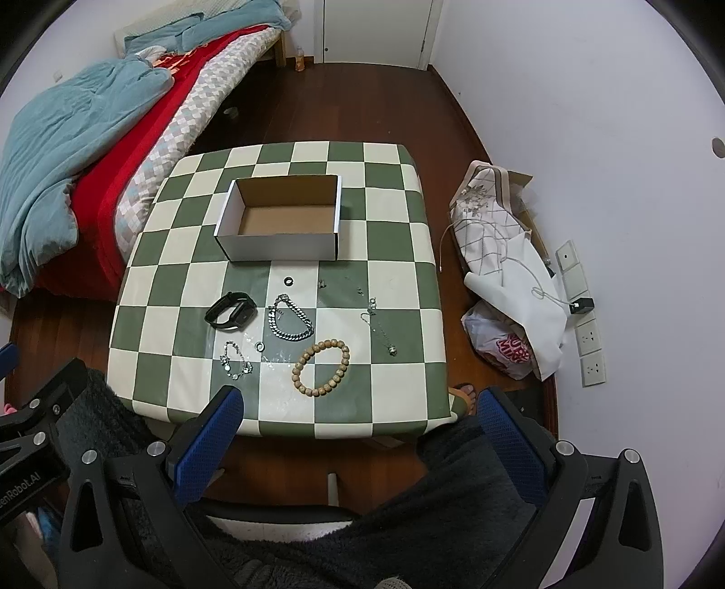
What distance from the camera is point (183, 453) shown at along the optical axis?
0.062 metres

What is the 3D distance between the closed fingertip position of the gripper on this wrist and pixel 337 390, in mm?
245

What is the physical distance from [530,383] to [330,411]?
31.08 inches

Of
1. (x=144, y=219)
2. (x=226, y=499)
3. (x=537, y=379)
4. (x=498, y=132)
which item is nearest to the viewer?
(x=144, y=219)

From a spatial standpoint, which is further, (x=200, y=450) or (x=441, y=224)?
(x=441, y=224)

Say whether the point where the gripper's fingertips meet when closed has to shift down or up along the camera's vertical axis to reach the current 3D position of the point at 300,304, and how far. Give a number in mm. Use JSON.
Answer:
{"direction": "up", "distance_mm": 42}

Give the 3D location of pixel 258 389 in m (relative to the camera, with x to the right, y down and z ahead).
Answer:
(-0.139, 0.111, 0.353)

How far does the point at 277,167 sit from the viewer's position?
1.647 ft

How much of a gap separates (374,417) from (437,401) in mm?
91

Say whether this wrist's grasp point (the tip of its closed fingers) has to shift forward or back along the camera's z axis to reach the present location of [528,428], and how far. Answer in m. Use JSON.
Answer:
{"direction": "back", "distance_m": 0.056}

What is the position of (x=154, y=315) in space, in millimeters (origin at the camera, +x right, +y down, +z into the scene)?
(-344, 12, 375)

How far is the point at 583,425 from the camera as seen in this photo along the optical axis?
57.6cm

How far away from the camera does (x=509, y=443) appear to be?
7.8 cm

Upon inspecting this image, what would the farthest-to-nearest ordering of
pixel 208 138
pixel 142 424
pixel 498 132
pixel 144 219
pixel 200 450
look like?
pixel 208 138 > pixel 498 132 > pixel 144 219 > pixel 142 424 > pixel 200 450

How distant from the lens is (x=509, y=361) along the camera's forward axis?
2.343ft

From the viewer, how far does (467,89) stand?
1185mm

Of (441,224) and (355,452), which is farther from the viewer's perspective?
(441,224)

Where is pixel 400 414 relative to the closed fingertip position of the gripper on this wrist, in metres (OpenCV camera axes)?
(0.053, 0.107, 0.226)

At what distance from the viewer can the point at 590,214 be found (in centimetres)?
57.1

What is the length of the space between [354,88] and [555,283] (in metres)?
1.690

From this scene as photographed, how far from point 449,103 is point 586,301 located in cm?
163.9

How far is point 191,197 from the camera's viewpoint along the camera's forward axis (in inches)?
18.37

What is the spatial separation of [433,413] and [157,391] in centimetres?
41.2

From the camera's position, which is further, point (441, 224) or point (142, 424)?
point (441, 224)

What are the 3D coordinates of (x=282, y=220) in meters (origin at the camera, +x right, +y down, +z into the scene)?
(-0.133, -0.150, 0.451)

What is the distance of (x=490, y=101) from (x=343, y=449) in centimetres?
160.5

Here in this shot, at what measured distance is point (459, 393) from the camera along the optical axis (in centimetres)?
48.8
